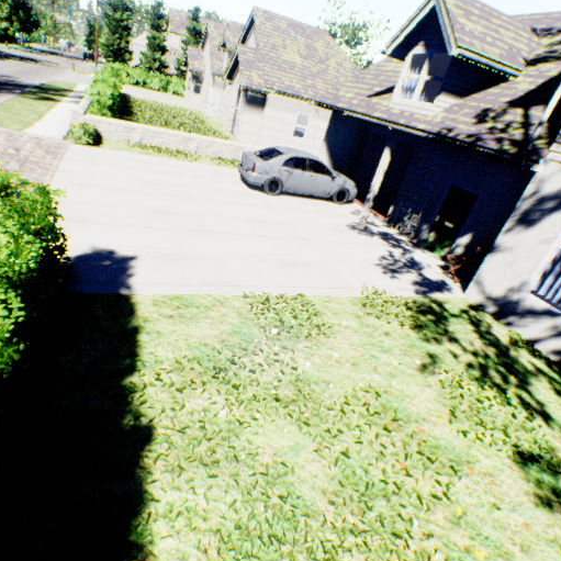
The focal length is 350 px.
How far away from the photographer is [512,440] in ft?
17.2

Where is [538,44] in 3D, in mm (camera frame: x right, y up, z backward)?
(7907, 7293, -11143)

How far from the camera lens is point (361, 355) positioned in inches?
237

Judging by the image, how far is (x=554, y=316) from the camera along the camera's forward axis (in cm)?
760

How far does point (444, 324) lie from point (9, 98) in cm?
2171

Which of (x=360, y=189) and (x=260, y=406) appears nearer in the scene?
(x=260, y=406)

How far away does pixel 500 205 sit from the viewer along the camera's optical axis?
988 centimetres

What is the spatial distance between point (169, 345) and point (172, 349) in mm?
101

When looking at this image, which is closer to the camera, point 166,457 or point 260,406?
point 166,457

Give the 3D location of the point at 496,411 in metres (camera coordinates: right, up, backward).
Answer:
(3.30, -2.00, -5.70)

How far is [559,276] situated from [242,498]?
26.3ft

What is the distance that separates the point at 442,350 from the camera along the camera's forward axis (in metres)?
6.84

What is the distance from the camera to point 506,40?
1046cm

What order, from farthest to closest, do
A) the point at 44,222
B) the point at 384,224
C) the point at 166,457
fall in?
the point at 384,224, the point at 44,222, the point at 166,457

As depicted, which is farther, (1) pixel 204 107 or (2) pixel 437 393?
(1) pixel 204 107

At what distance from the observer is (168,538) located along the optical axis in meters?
3.02

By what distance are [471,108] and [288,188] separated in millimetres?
6114

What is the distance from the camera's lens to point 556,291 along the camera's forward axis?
7.94m

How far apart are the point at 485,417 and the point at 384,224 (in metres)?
9.08

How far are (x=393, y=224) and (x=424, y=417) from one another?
30.8 ft

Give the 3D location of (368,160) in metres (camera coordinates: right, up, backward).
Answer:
(4.08, 5.65, -16.66)

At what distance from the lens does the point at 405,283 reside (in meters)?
9.10

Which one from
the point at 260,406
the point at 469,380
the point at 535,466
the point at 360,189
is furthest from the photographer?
the point at 360,189
